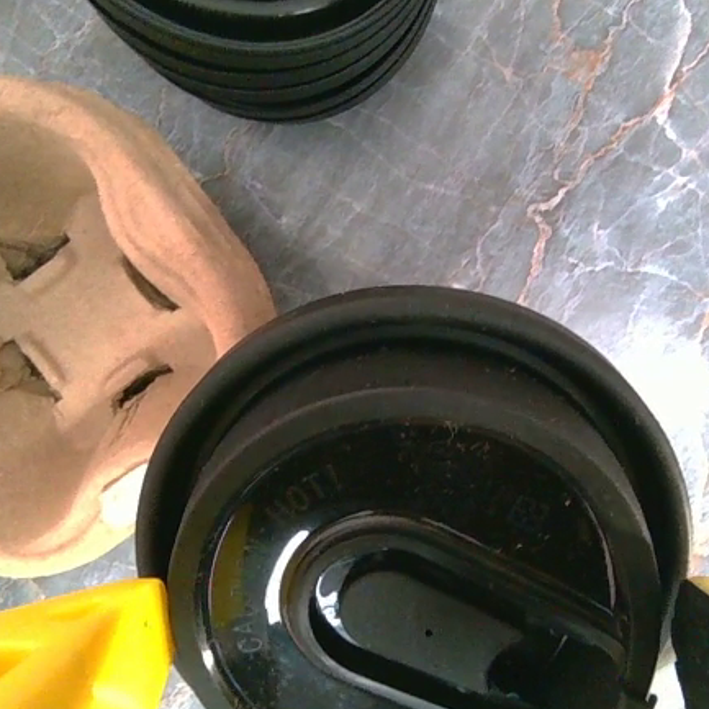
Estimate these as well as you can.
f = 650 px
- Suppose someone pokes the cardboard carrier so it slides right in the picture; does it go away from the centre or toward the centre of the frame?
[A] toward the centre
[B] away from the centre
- A
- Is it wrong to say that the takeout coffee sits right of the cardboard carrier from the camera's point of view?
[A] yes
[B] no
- B
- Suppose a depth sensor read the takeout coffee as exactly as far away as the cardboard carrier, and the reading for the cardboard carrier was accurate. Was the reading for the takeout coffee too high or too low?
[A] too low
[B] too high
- B
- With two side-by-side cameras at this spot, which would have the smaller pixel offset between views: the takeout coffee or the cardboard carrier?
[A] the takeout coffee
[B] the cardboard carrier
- B
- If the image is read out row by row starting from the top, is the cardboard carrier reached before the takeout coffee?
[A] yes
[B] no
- A
